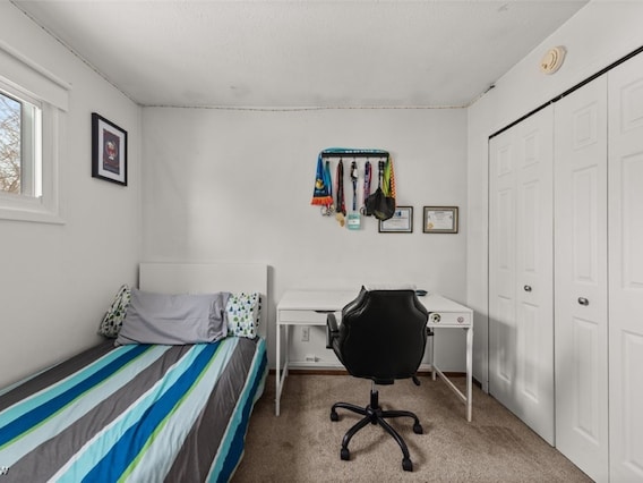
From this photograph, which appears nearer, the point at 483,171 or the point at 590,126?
the point at 590,126

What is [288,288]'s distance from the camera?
9.02 feet

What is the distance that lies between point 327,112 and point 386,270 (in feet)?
5.26

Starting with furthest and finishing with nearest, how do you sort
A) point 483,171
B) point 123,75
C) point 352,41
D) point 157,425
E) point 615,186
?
1. point 483,171
2. point 123,75
3. point 352,41
4. point 615,186
5. point 157,425

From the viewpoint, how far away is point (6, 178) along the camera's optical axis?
154 cm

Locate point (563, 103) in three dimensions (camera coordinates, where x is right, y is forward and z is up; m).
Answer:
(1.43, 1.80, 0.82)

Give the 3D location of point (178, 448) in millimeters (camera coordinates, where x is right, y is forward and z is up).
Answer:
(-550, 1076, -789)

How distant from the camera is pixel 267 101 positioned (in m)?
2.62

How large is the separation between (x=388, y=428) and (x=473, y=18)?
246 cm

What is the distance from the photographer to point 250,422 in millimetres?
2020

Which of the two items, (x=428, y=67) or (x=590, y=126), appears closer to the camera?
(x=590, y=126)

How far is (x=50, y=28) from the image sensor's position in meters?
1.66

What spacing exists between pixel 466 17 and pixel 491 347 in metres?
2.33

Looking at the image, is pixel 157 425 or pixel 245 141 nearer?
pixel 157 425

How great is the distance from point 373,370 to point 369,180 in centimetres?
170

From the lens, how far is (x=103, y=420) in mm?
1186

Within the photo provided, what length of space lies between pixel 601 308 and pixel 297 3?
88.8 inches

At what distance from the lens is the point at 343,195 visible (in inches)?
108

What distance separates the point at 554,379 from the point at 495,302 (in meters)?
0.67

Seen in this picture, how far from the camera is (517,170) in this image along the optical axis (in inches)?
85.8

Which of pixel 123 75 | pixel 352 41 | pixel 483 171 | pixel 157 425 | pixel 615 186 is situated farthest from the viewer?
pixel 483 171

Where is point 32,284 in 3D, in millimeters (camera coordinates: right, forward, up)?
(-1670, 1579, -245)

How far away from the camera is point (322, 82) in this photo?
2.31 meters
